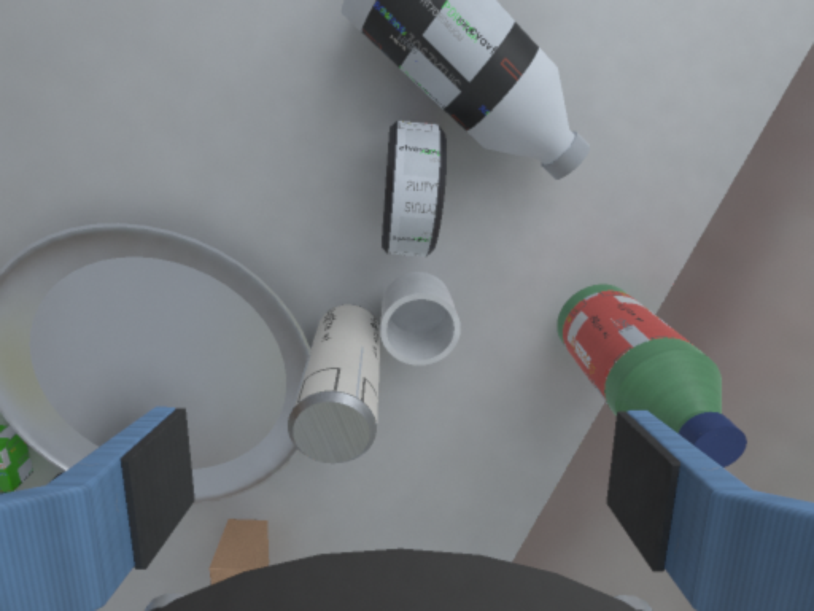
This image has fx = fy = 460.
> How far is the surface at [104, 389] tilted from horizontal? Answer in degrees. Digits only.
0
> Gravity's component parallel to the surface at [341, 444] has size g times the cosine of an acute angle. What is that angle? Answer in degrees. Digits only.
90
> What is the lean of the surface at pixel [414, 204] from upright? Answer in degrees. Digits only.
89
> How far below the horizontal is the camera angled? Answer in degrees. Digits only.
66
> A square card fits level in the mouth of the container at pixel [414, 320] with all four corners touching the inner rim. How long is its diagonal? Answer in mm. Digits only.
51
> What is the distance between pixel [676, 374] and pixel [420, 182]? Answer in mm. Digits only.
189
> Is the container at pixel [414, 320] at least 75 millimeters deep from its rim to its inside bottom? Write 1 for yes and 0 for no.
0
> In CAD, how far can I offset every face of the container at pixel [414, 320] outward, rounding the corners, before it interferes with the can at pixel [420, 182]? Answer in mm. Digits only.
28
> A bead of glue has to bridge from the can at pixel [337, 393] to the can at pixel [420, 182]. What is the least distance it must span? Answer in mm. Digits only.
63
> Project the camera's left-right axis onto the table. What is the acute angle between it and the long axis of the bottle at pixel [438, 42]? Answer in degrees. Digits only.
40
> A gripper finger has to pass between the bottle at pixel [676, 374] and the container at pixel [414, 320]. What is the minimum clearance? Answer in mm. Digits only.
93
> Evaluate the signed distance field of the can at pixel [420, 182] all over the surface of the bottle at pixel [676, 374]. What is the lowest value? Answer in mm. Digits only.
134
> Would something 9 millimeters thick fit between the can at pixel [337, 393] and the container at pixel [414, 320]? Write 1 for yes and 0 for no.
0
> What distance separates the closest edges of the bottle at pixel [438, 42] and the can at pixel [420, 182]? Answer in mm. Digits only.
10
